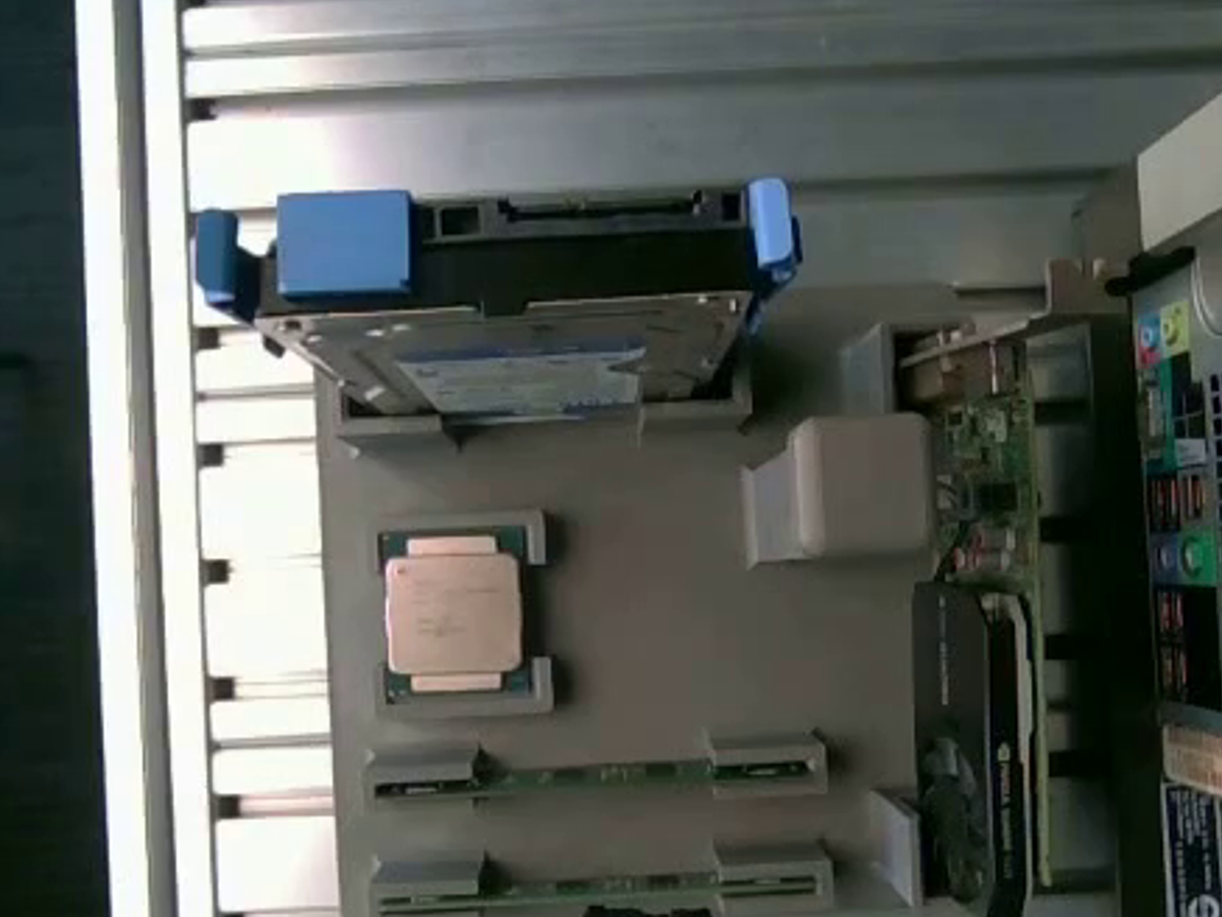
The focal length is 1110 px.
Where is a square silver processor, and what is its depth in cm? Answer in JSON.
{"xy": [448, 588], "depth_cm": 35.0}
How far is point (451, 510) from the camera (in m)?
0.36
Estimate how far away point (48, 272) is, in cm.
123.0
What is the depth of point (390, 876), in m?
0.35
